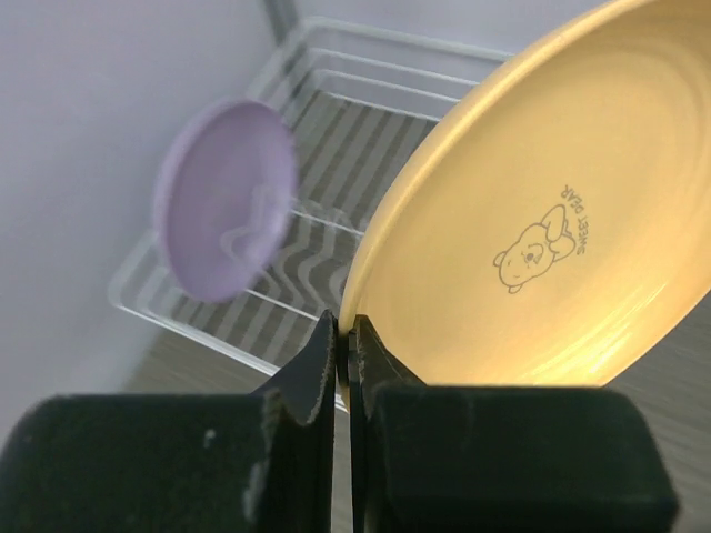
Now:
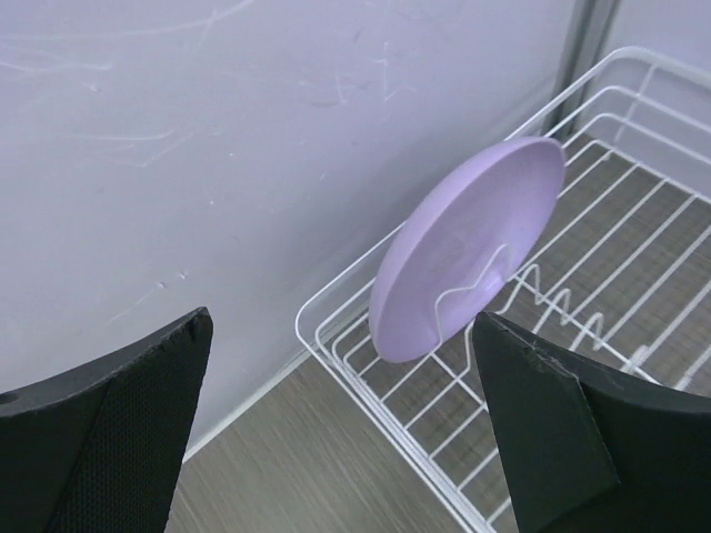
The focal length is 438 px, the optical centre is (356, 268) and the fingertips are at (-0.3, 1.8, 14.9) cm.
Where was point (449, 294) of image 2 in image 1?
[238, 239]
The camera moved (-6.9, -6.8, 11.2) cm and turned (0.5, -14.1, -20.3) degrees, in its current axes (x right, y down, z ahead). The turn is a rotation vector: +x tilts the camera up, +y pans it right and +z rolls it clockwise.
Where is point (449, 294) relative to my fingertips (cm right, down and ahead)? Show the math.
Match in image 1: (238, 239)
Lens distortion: small
Corrected for the turn = (238, 239) rotated by (-0.5, 14.1, 20.3) degrees = (362, 224)
Disparity in x = 362 - 449 = -87 px
Pixels from centre = 362 - 356 = 6 px
Depth = (focal length * move right - pixels from centre * move ahead) / disparity = (438 * (-6.9) - 6 * 11.2) / (-87) = (-3022.2 - 67.2) / (-87) = -3089.4 / (-87) = 35.5 cm
Right of the camera = (x - centre x) * depth / focal length = (449 - 356) * 35.5 / 438 = 7.5 cm
Down from the camera = (y - centre y) * depth / focal length = (294 - 268) * 35.5 / 438 = 2.1 cm
Offset = (right, down, depth) - fingertips = (7.5, 2.1, 35.5) - (-0.3, 1.8, 14.9) = (7.8, 0.3, 20.6) cm
Would closing now pinch that exact spot? no
